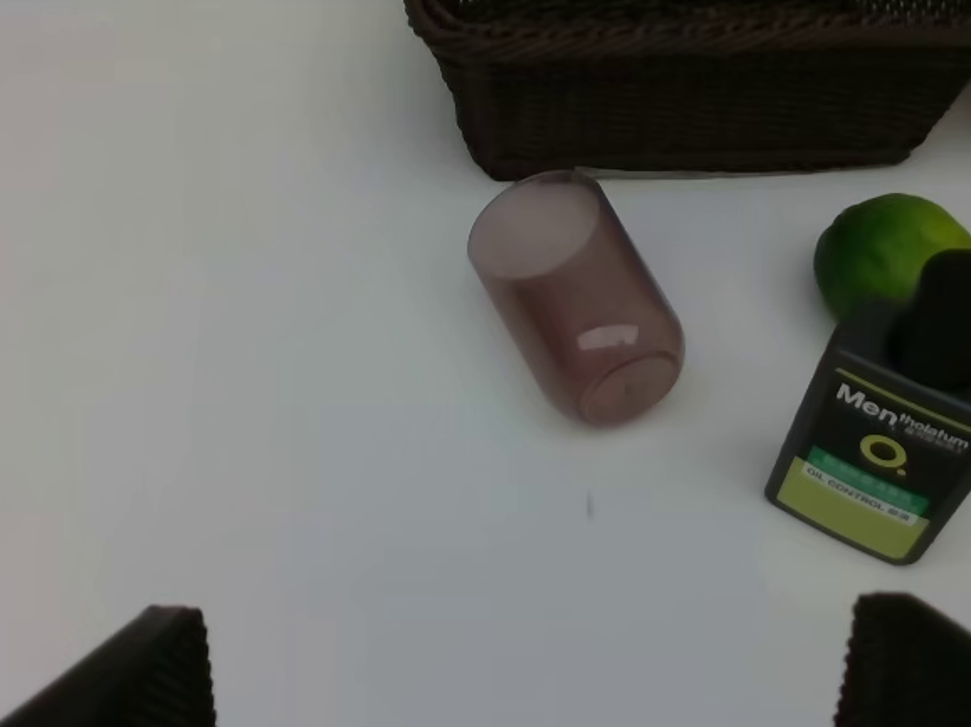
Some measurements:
Which way, right or left, would the dark green bottle at pixel (x=904, y=427) travel in the picture if someone kicked it straight away from the mauve cup?
right

If fog creeps into the image from the bottom edge, which of the dark green bottle at pixel (x=904, y=427) or the green fruit at pixel (x=886, y=252) is swallowed first?
the dark green bottle

If the dark green bottle at pixel (x=904, y=427) were pushed a little toward the right edge of the frame, would it get farther from the centre?
yes

To move the green fruit at pixel (x=886, y=252) toward the middle of the image, do I slide it left or right?
left

Which sideways nudge to the mauve cup is the risky one with the green fruit at pixel (x=886, y=252) nearby, right or left from the camera's view?
right

